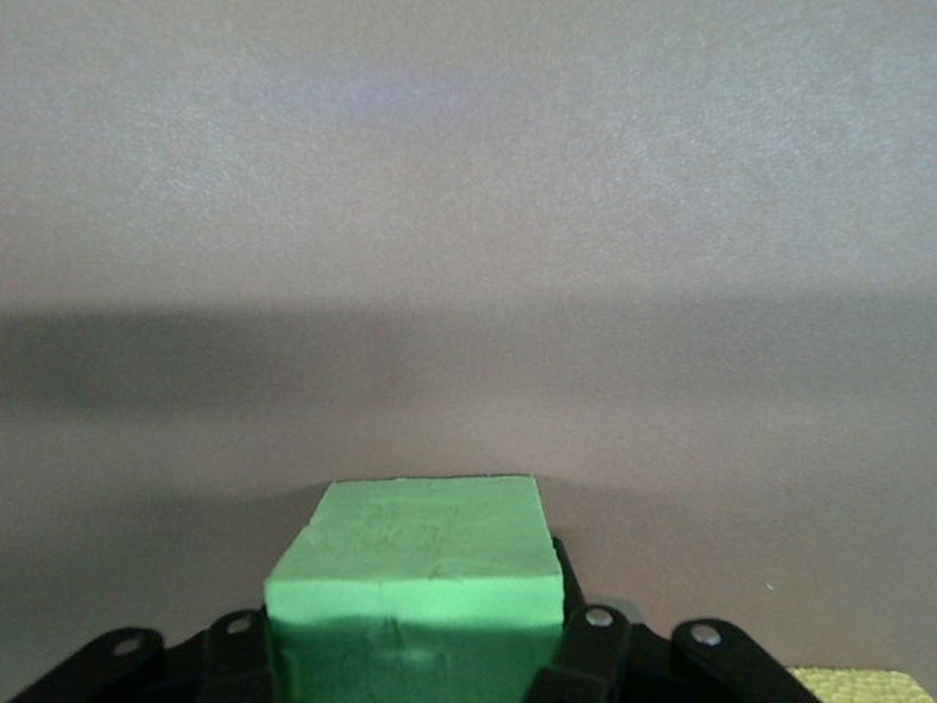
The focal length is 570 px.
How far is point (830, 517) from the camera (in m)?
0.169
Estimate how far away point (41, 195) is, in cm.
15.4
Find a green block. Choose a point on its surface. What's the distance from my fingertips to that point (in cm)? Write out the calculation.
Where the fingertips would meet: at (434, 560), depth ≈ 16.4 cm
Green block: at (417, 589), depth ≈ 10.5 cm
Forward = object depth - fingertip depth = 10.5 - 16.4 = -5.9 cm
Right of the fingertips ≈ 0.1 cm
Down from the fingertips ≈ -1.6 cm
Distance = sqrt(forward^2 + right^2 + down^2) = sqrt((-5.9)^2 + 0.1^2 + (-1.6)^2) = 6.1 cm
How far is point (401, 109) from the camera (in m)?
0.149
